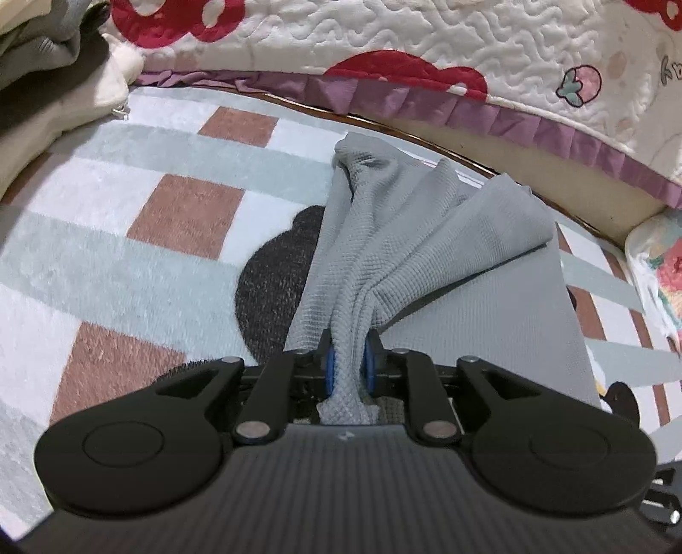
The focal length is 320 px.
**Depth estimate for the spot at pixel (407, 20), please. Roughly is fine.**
27 centimetres

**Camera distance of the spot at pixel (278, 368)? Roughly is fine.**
9 centimetres

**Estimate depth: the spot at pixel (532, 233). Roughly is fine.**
23 centimetres

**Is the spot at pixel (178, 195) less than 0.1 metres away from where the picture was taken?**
nope

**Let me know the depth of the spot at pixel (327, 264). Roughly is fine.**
18 centimetres

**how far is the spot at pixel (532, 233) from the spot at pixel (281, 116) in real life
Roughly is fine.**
28 centimetres

